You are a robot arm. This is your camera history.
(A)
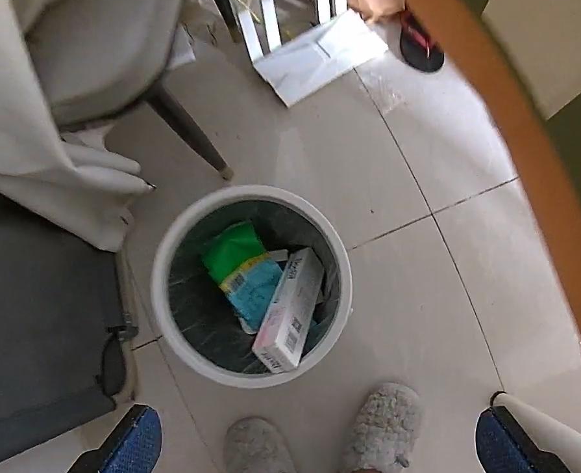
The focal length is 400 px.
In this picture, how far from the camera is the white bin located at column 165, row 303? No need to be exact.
48cm
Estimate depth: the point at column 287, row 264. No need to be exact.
57cm
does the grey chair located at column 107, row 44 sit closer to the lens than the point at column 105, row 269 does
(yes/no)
yes
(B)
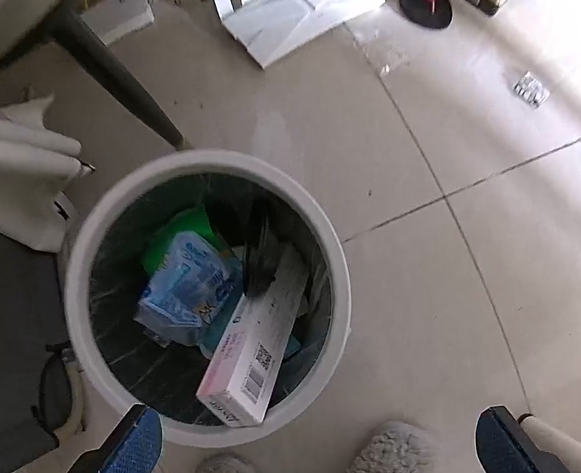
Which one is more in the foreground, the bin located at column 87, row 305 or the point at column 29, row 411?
the bin located at column 87, row 305
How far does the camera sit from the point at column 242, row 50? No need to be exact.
56cm
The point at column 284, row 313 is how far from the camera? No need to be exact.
36cm
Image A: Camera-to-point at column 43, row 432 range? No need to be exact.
45cm
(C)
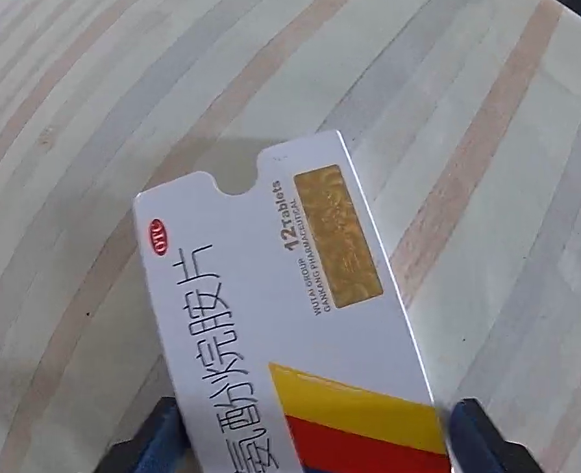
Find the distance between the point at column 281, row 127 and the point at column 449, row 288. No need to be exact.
8cm
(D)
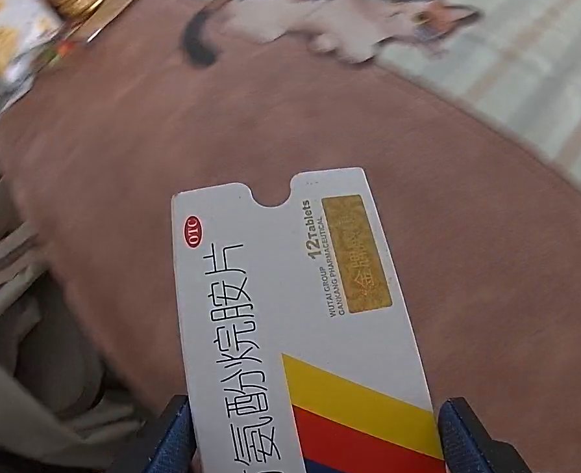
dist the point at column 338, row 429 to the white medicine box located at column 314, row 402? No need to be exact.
1cm
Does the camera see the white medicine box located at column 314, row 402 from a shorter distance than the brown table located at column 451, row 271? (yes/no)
yes
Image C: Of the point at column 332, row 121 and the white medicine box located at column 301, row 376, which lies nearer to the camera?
the white medicine box located at column 301, row 376
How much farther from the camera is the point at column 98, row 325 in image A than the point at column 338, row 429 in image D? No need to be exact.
56cm
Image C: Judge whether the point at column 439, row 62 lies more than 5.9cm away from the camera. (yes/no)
yes
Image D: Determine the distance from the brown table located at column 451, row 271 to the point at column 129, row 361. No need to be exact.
23cm
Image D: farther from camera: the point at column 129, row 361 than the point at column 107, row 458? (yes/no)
no
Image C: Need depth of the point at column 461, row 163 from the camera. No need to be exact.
13cm
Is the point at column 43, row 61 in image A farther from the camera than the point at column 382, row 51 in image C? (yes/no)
yes
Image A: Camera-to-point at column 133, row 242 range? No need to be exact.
77cm
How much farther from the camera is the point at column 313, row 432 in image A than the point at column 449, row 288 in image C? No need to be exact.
56cm
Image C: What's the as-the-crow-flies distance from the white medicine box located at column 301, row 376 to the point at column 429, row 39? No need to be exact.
13cm
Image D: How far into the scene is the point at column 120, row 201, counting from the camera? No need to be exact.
32cm
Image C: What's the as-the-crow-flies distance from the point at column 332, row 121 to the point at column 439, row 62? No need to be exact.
5cm
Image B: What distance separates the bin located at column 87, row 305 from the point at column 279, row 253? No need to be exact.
18cm
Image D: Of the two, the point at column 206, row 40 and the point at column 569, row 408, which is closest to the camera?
the point at column 569, row 408
